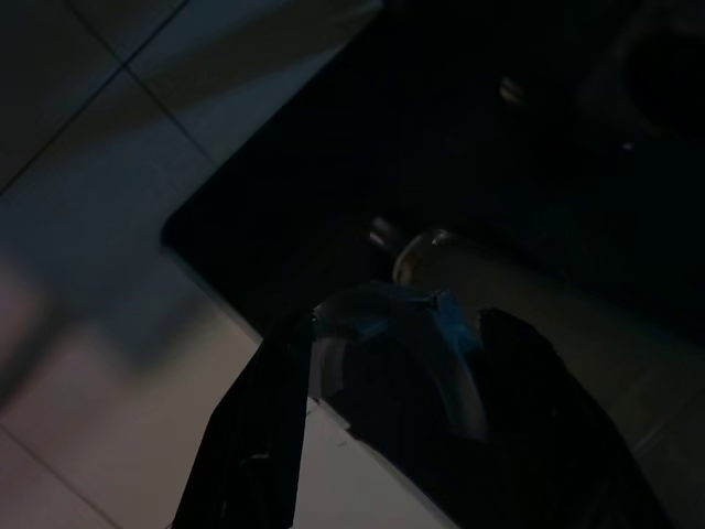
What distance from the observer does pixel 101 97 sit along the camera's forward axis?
623 millimetres

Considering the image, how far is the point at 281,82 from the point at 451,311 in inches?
23.57

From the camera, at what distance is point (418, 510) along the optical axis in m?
0.73

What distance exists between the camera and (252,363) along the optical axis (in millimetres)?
92

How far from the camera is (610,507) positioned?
0.208ft

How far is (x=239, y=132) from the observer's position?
2.075ft

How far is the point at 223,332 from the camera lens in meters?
0.68

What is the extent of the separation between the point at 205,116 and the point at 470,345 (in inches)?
24.62

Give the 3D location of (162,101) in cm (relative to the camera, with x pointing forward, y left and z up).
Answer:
(62.4, 27.8, 22.7)

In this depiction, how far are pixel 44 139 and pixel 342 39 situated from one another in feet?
1.46

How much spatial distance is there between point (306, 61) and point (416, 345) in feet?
1.98

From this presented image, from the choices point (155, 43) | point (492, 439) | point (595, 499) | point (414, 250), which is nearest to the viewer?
point (595, 499)

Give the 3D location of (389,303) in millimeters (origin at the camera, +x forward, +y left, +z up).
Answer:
(108, -7, -10)

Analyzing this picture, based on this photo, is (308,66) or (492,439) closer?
(492,439)

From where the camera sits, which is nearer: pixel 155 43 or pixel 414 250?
pixel 414 250

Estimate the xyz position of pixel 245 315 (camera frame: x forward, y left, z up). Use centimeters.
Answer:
(67.0, 17.2, -7.9)

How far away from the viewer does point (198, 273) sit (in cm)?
66.0

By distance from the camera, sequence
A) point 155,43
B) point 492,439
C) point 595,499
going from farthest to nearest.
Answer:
point 155,43
point 492,439
point 595,499

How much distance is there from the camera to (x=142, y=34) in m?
0.61

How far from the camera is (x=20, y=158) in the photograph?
63.1cm

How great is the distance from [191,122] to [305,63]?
0.597 ft

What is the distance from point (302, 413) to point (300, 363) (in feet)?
0.03

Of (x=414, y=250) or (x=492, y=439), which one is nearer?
(x=492, y=439)
